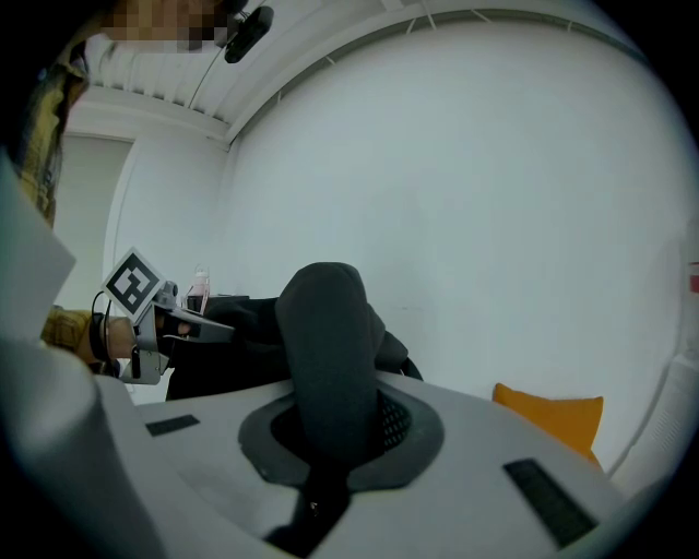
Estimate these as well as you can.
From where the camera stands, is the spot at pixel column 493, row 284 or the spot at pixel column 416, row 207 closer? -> the spot at pixel column 493, row 284
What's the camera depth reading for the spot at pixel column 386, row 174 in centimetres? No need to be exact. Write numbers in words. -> fifty centimetres
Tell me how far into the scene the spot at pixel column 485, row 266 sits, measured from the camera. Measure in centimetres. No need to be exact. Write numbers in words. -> thirty-six centimetres
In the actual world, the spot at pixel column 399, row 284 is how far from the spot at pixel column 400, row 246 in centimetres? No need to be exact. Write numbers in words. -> twelve centimetres
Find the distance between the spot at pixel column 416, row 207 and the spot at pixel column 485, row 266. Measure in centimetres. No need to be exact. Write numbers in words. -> twenty-six centimetres
